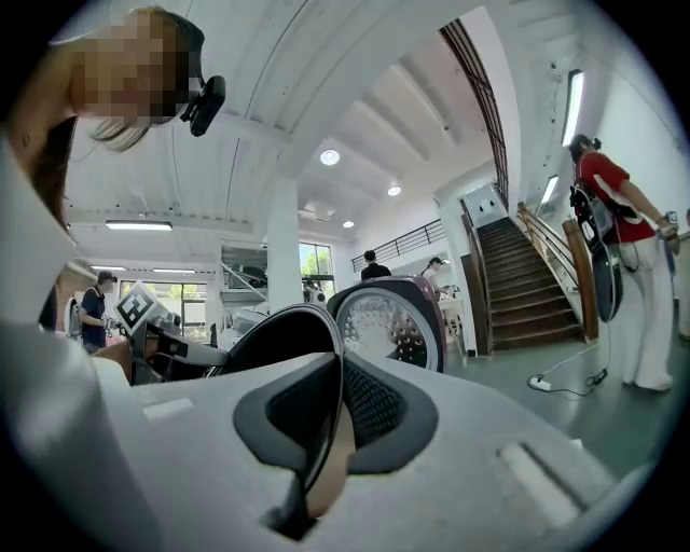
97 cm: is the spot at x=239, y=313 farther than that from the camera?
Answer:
Yes
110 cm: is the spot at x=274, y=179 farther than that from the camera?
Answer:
Yes
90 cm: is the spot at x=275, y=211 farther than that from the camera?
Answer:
Yes
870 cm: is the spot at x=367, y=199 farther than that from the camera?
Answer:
No
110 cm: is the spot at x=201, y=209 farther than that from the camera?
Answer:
Yes
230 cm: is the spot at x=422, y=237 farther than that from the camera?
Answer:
Yes
